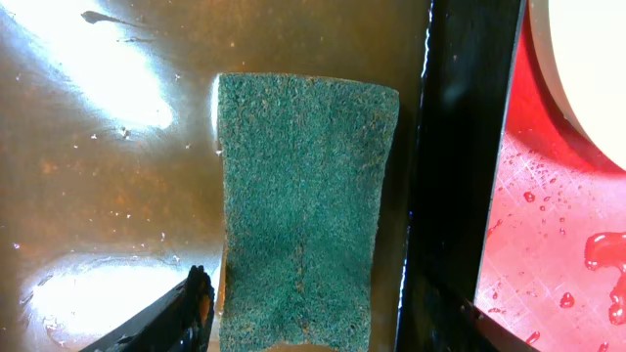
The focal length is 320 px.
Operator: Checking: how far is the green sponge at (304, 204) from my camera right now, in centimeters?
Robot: 9.8
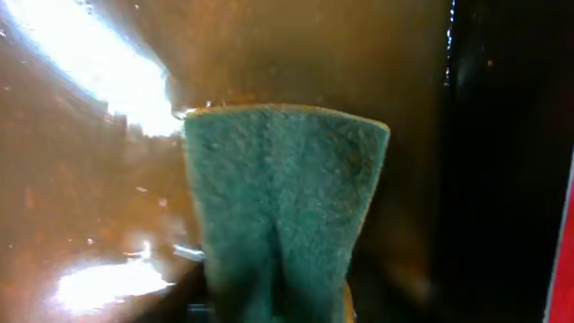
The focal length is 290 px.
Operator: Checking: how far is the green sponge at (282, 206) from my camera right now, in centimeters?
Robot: 8.3
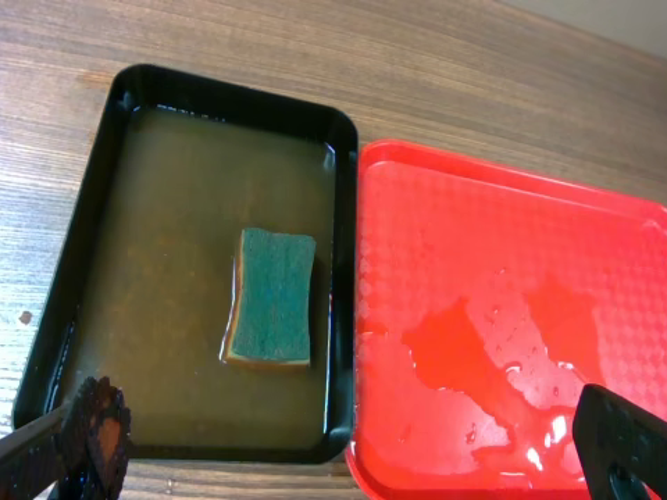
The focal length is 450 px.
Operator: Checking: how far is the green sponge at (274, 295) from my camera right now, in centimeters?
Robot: 30.6
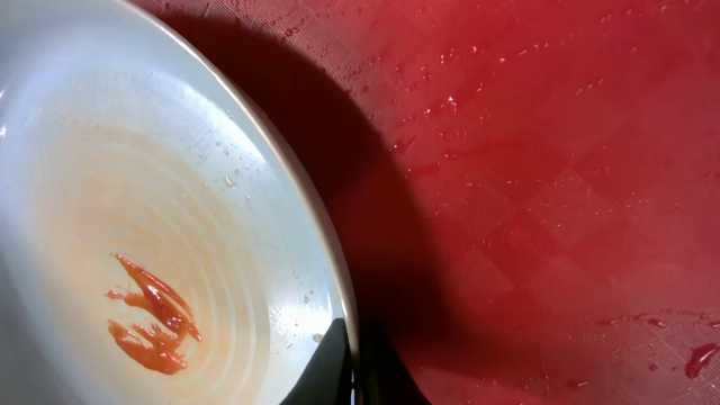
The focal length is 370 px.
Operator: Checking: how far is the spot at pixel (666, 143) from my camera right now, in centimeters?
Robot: 7.0
